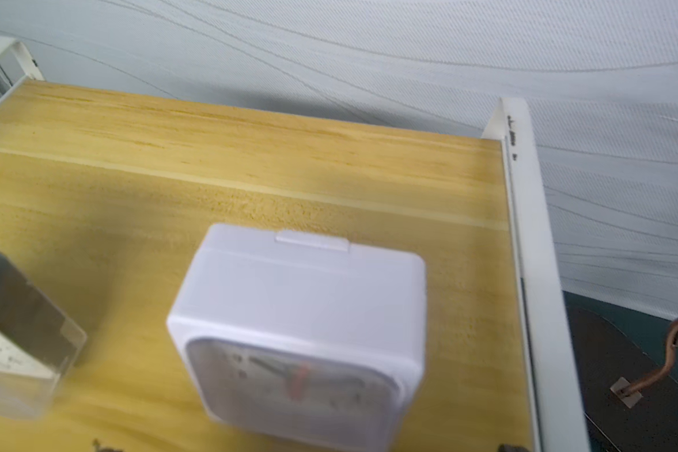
For the white square clock near (298, 316), the width is 6 centimetres.
